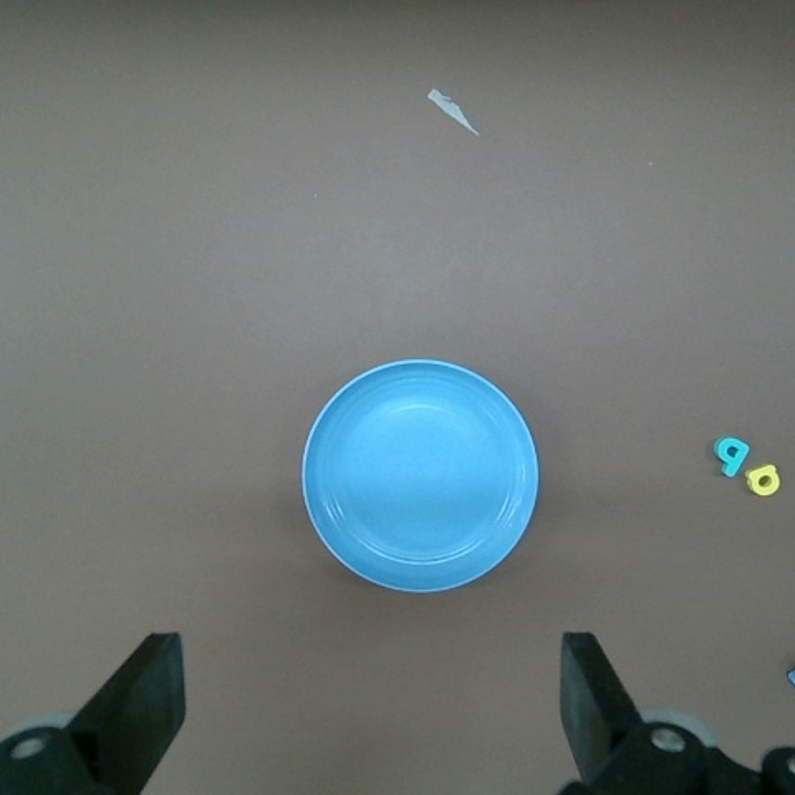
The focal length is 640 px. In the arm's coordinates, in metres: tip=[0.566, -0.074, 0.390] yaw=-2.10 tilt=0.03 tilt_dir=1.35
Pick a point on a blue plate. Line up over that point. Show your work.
Blue plate: at (421, 459)
Spot straight below the gripper: (416, 432)
Error right in the image ≈ 0.004 m
Error up in the image ≈ -0.023 m
Image right, in the arm's axes = (cos(yaw), sin(yaw)) = (cos(-2.10), sin(-2.10)) = (-0.505, -0.863)
Image up, in the arm's axes = (-sin(yaw), cos(yaw)) = (0.863, -0.505)
Move = error right * image right + error up * image up = 0.004 * (-0.505, -0.863) + (-0.023) * (0.863, -0.505) = (-0.022, 0.008) m
Goal = tip + move = (0.566, -0.074) + (-0.022, 0.008) = (0.544, -0.066) m
Distance to move = sqrt((-0.022)^2 + 0.008^2) = 0.023 m
Lined up already (within 0.02 m)? 0.023 >= 0.02, so no
